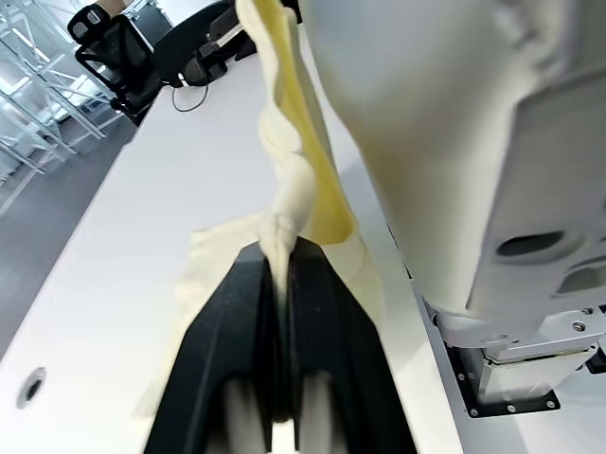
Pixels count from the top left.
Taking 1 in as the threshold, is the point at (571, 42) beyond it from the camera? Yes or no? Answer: yes
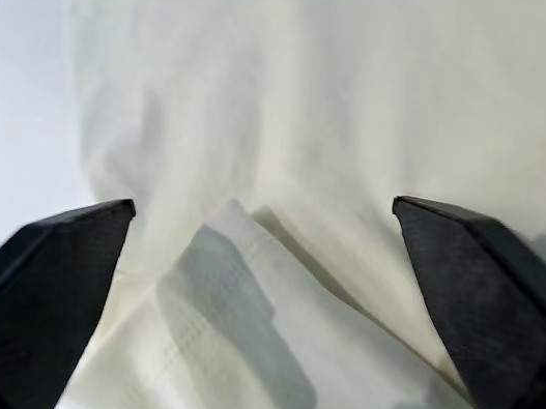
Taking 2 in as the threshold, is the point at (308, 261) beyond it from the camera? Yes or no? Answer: yes
